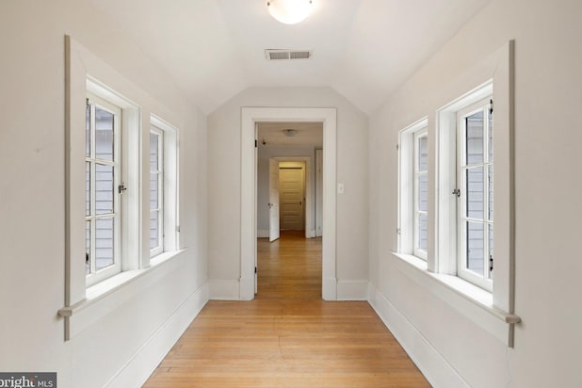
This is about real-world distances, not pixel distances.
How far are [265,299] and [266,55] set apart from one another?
256 cm

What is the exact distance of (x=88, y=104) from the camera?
1.78m

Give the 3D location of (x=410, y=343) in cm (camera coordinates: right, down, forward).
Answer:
(88, 110, 255)

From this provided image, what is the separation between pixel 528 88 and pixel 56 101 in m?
1.85

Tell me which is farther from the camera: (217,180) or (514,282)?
(217,180)

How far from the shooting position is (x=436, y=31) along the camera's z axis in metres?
1.97

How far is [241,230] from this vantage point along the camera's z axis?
3.86 meters

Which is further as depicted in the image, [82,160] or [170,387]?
[170,387]

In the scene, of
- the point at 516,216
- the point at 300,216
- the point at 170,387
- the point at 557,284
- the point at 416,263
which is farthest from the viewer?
the point at 300,216

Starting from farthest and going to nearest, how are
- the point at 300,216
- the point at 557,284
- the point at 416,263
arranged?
the point at 300,216 > the point at 416,263 > the point at 557,284

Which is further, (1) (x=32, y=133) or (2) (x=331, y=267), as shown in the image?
(2) (x=331, y=267)

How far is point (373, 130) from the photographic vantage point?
3.70 meters

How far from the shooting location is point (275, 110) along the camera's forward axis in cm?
383

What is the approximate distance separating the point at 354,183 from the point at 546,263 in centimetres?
267

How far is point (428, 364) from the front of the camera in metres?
2.21

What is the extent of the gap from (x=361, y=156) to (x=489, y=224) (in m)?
2.14

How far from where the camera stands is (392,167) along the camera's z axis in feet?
10.2

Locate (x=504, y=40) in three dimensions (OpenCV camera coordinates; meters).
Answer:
(0.91, -0.65, 1.47)

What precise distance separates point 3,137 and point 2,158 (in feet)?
0.23

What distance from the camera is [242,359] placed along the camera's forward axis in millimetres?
2511

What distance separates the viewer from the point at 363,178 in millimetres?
3876

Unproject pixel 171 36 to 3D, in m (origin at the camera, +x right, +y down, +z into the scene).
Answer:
(-0.76, -1.00, 2.20)

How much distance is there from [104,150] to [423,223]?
236cm
